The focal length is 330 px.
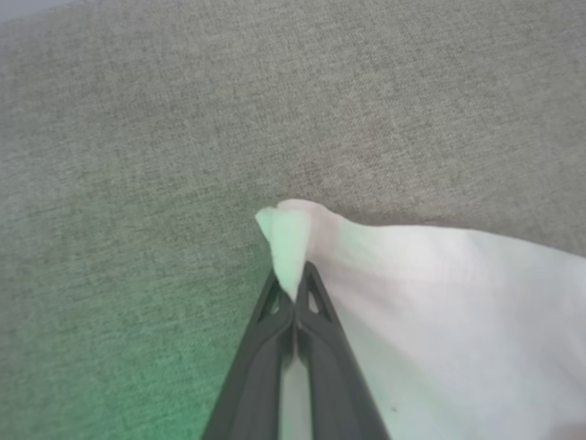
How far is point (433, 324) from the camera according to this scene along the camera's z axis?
0.102m

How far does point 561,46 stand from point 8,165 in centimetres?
21.1

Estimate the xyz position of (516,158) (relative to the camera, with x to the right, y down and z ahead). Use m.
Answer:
(0.080, -0.022, 0.113)

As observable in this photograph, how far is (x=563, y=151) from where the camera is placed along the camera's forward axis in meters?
0.114

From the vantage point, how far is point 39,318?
0.335 ft

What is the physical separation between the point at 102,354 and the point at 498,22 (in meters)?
0.188

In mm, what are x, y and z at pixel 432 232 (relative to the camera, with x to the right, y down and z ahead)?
(45, 4, 104)

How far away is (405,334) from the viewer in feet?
0.333

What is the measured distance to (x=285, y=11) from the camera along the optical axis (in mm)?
122

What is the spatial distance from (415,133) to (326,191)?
0.125 ft

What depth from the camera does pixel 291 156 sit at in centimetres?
11.1

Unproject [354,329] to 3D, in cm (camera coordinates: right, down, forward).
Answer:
(1.9, 3.4, 10.1)

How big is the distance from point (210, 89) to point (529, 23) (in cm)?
13.0

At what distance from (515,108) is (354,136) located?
0.205 ft

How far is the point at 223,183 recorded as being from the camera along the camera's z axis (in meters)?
0.109

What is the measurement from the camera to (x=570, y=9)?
0.417ft

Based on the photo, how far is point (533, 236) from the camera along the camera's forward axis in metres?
0.109

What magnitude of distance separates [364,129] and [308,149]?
21mm
